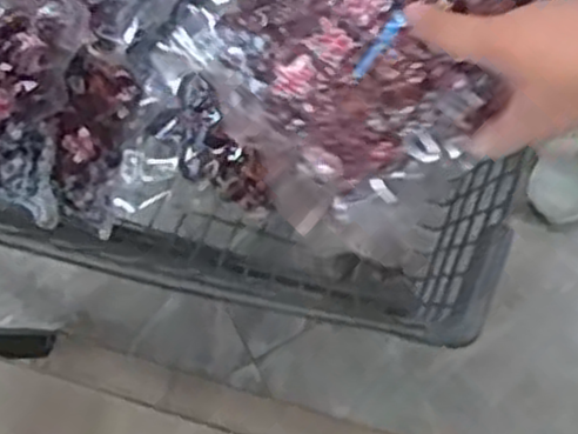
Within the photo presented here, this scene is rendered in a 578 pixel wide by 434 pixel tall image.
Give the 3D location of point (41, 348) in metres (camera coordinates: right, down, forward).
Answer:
(-0.298, 0.159, 1.173)

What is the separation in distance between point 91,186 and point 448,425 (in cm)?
60.1

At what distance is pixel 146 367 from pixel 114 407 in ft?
1.29

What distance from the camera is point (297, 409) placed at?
115.7 cm

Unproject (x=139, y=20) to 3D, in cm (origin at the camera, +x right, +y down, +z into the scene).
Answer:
(-12.3, -16.5, 76.1)

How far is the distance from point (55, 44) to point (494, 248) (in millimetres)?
361

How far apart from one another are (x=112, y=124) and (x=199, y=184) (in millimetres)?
85

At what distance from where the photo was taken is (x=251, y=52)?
0.53m

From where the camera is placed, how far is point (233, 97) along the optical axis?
1.748ft

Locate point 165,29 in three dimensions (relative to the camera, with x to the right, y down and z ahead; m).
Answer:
(-0.103, -0.160, 0.774)

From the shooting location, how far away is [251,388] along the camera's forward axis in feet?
3.99

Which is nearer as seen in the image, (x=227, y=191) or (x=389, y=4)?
(x=389, y=4)

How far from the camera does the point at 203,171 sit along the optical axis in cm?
76.3

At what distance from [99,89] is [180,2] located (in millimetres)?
111

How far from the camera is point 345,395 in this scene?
118.7 centimetres

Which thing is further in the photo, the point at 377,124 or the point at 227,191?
the point at 227,191

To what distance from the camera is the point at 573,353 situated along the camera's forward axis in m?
1.17

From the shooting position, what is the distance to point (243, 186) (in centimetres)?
77.0

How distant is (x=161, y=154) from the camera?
2.621ft

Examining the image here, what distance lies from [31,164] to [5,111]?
0.05 m
